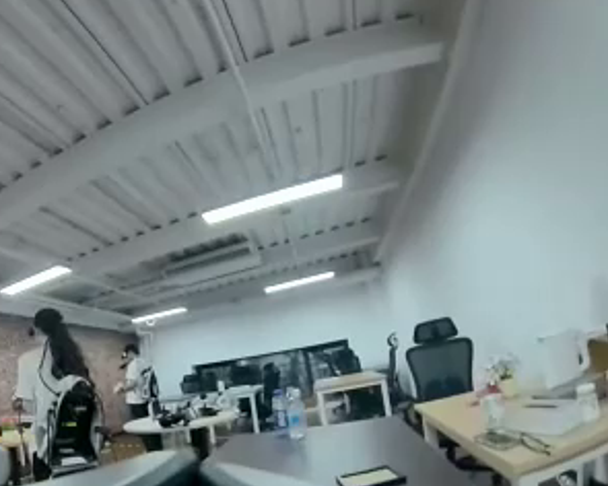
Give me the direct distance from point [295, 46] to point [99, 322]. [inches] 191.5 inches.
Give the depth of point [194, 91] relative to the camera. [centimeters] 203.5 centimeters.
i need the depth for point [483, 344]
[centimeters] 278.0 centimeters.
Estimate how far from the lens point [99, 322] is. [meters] 4.336 meters.
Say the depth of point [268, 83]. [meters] 1.979 meters.
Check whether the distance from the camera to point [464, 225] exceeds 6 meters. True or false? False.
